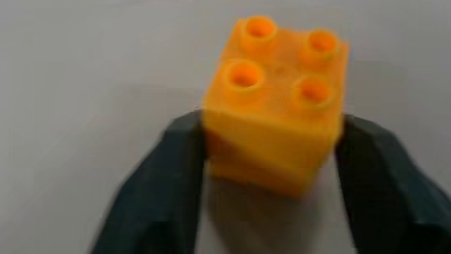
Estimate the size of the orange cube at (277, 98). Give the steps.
Physical size: about 4.5 cm
Endpoints: (254, 183), (295, 32)
Size in the image = sqrt((295 - 254)^2 + (183 - 32)^2) = 156 px
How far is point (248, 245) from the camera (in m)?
0.089
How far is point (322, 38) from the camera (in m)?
0.091
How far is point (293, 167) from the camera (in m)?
0.091
